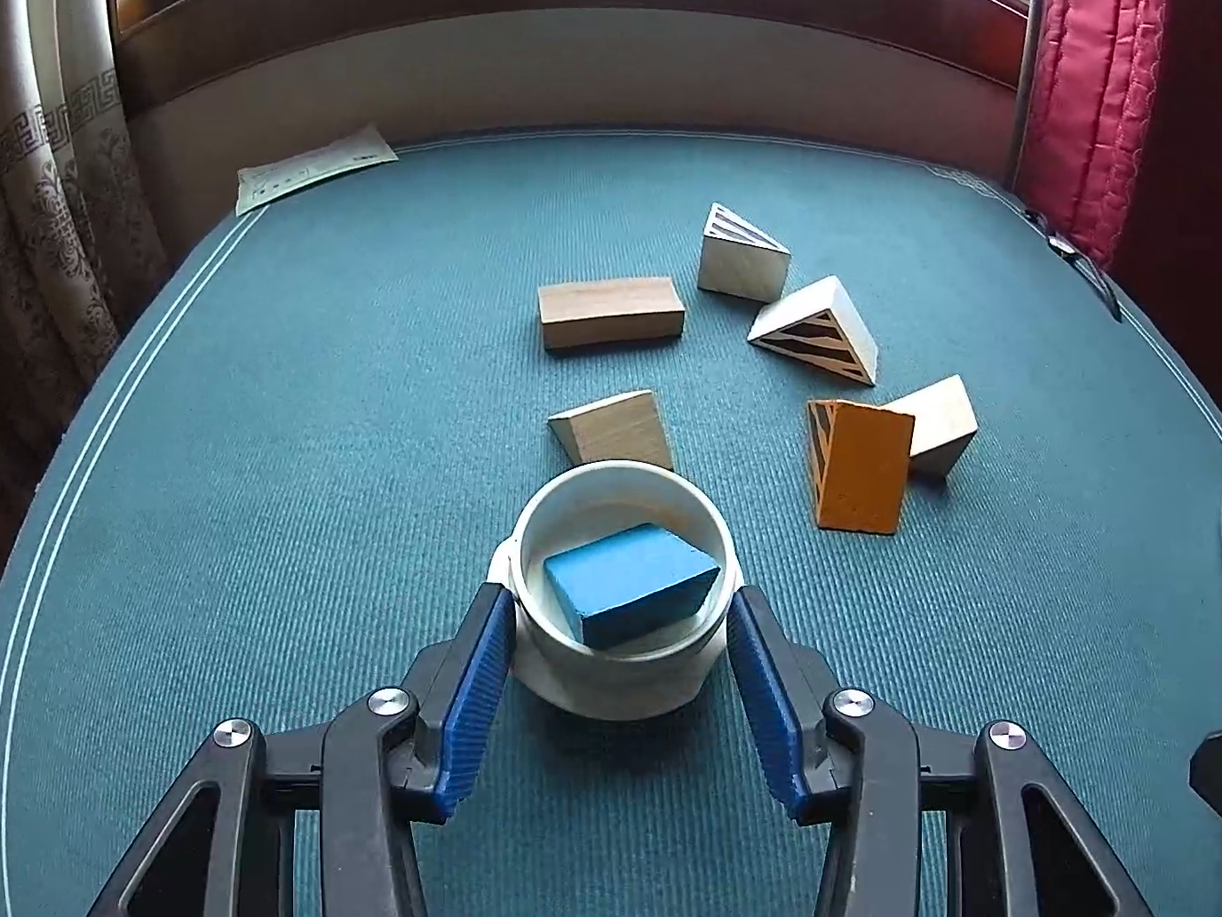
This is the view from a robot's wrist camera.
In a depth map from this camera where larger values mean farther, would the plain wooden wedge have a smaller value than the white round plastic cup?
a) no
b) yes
a) no
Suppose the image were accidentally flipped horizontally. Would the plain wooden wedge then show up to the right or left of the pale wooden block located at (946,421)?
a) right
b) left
a) right
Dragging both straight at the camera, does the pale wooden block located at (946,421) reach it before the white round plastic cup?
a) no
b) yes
a) no
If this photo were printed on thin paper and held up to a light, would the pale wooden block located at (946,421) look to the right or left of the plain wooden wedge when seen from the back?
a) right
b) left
b) left
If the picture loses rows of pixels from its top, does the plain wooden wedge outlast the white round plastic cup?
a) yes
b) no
b) no
